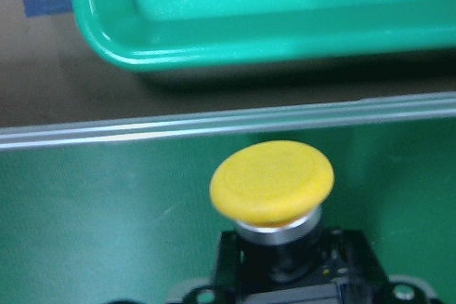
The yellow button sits 5.5in from the camera.
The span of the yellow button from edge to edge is 1.6in.
